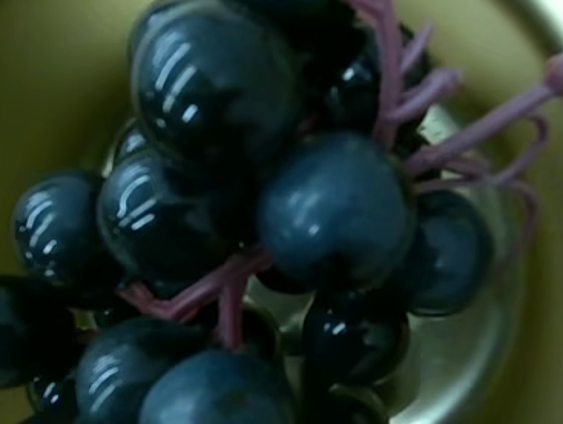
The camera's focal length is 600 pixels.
Report the depth value at the spot at (x=40, y=137). [centimeters] Leave out the unit.
14.8
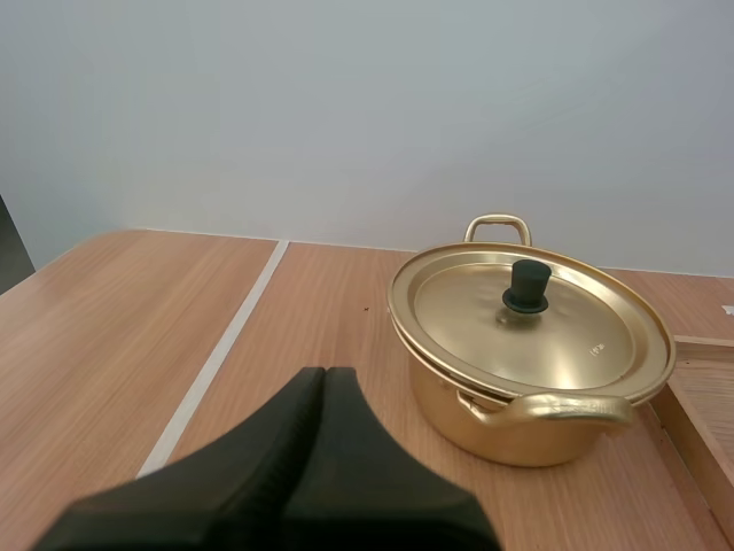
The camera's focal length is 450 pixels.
Report the depth value at the spot at (x=545, y=126). [centimeters] Leave out the unit.
41.4
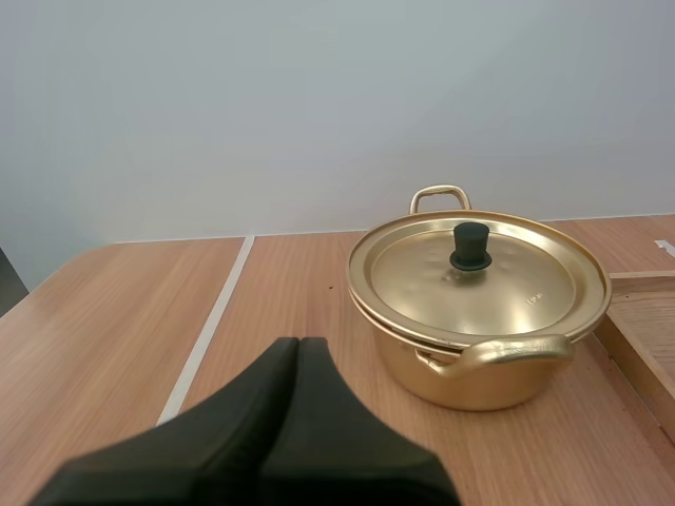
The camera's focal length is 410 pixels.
Report the depth value at the spot at (x=149, y=298). [centimeters] Leave out the unit.
40.5
